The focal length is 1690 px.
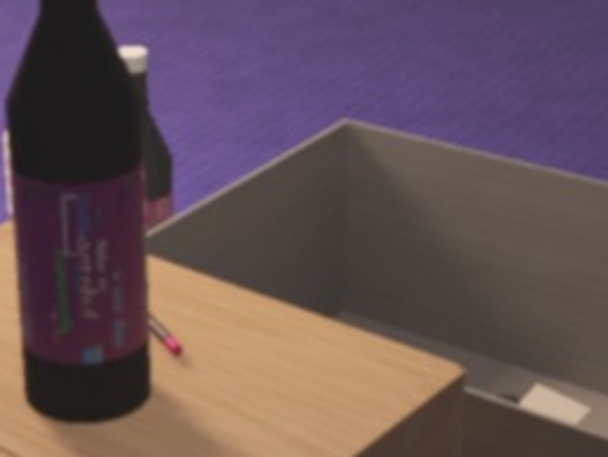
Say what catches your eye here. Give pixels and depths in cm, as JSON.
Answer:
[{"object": "bottle", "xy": [76, 188], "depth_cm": 90.5}]

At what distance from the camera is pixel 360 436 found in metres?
0.96

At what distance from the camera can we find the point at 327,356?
3.428 ft

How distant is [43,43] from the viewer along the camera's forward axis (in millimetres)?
890

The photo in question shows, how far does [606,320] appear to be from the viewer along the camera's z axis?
1653 millimetres

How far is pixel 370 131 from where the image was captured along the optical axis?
172.5 centimetres

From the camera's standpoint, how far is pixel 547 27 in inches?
105.53
